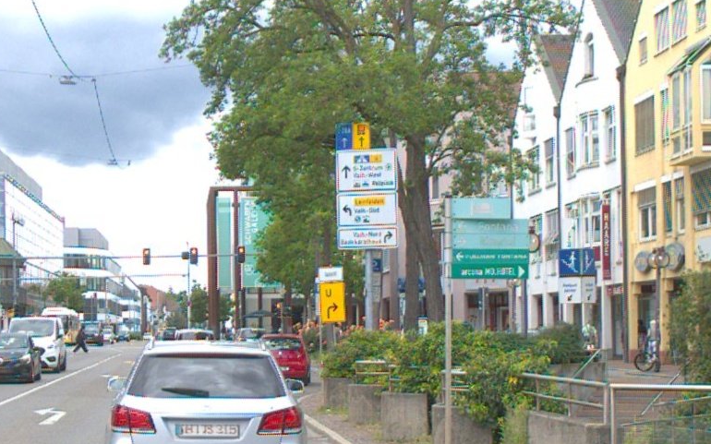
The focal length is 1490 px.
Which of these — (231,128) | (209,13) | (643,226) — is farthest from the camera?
(643,226)

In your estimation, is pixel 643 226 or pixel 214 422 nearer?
pixel 214 422

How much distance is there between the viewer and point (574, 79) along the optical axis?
7050cm

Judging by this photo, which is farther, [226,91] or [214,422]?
[226,91]

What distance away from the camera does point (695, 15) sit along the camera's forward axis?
179ft

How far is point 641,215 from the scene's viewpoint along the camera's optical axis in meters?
61.3

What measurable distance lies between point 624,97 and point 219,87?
24201mm

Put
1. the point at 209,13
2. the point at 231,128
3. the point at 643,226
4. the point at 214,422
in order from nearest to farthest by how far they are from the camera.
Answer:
the point at 214,422 < the point at 231,128 < the point at 209,13 < the point at 643,226

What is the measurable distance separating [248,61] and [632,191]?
86.8 feet

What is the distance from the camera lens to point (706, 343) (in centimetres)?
3821

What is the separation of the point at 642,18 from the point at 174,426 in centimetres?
5088

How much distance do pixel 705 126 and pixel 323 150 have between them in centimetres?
1837

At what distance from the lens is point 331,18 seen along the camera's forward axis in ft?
140

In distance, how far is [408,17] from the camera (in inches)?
1665

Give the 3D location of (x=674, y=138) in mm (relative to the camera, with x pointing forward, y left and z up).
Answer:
(54744, -11371, 2805)

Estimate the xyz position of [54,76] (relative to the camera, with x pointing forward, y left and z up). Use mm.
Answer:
(48389, 9786, 4526)

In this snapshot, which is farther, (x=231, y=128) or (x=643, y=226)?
(x=643, y=226)

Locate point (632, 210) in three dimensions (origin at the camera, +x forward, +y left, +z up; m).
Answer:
(62.00, -11.27, 0.38)

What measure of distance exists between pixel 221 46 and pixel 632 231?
1029 inches

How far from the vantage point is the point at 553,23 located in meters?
43.1

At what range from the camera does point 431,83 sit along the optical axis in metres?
38.0

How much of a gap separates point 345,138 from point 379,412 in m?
13.6

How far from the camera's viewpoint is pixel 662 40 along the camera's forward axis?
58271 millimetres
